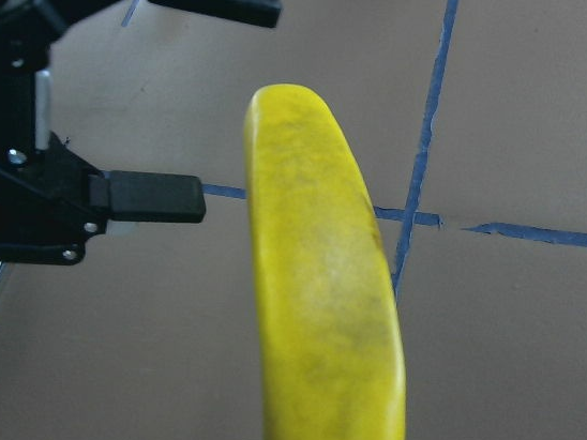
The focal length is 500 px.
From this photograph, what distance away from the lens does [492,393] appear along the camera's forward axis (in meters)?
0.33

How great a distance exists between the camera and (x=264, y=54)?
0.51 m

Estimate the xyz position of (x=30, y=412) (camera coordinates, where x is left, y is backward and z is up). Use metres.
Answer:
(0.228, -0.428, -0.167)

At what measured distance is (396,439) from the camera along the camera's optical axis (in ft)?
0.36

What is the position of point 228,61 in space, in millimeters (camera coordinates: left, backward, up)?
(70, -524, 170)

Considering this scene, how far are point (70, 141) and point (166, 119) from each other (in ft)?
0.41

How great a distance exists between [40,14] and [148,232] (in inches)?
14.08

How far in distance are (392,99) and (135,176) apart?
29.3 cm

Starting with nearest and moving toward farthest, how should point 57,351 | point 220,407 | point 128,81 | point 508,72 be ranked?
1. point 220,407
2. point 508,72
3. point 57,351
4. point 128,81

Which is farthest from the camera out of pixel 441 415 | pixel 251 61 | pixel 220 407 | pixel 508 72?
pixel 251 61

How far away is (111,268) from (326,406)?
0.40 meters

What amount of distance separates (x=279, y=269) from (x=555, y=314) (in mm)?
280

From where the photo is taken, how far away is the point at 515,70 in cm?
41.3

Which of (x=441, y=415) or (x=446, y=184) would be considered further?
(x=446, y=184)

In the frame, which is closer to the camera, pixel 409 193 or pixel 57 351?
pixel 409 193

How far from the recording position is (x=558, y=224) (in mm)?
354

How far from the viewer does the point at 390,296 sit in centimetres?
12.2

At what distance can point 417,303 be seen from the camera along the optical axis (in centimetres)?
36.3

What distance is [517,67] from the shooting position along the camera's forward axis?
0.41 m

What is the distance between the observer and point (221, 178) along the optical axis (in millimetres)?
464

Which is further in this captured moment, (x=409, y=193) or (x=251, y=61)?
(x=251, y=61)

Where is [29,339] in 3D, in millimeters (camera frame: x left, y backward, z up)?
(247, -459, -112)

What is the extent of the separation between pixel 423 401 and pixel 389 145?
20.4 centimetres
